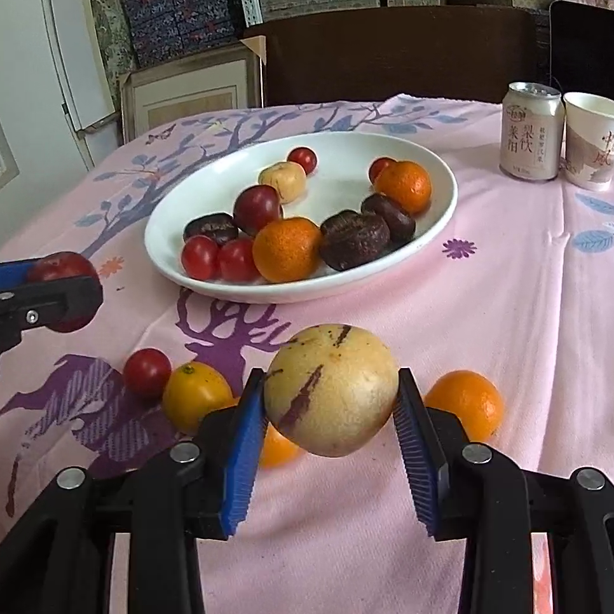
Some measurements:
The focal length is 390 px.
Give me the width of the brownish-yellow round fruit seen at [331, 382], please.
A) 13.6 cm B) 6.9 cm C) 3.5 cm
C)
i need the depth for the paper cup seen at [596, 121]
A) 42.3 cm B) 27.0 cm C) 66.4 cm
B)
